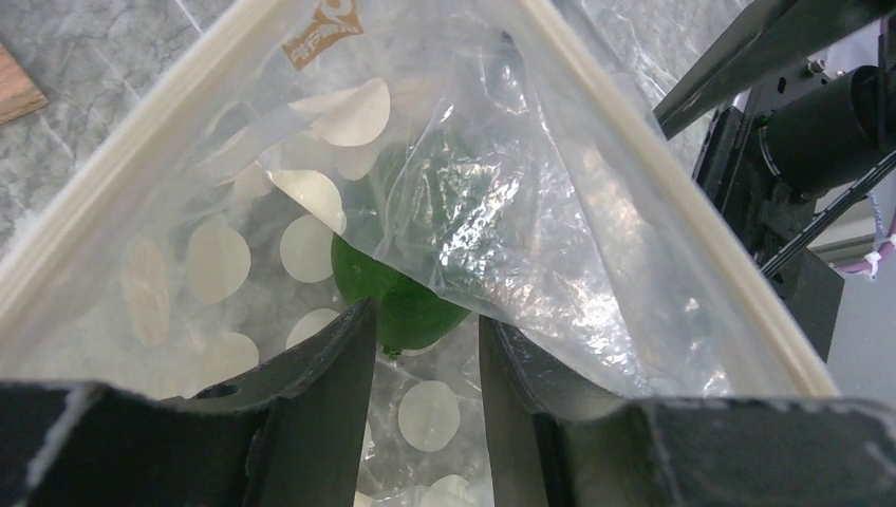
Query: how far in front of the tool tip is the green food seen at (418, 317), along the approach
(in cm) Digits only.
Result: 1.1
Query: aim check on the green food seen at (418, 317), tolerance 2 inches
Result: Yep.
